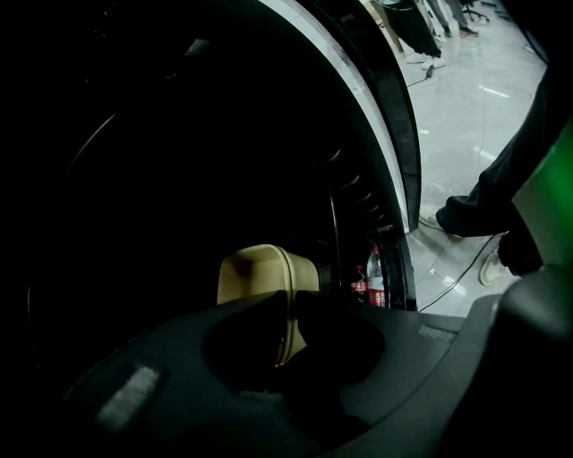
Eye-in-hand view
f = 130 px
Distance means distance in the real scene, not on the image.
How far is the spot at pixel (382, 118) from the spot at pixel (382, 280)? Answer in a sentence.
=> My estimate is 43.1 cm.
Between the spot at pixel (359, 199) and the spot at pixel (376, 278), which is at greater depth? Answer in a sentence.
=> The spot at pixel (376, 278), it's more distant.
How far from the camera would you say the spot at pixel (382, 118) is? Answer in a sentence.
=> That's 12.7 cm.
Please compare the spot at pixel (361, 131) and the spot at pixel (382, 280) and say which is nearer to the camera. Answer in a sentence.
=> Pretty sure it's the spot at pixel (361, 131).
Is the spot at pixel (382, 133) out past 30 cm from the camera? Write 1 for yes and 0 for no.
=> 0
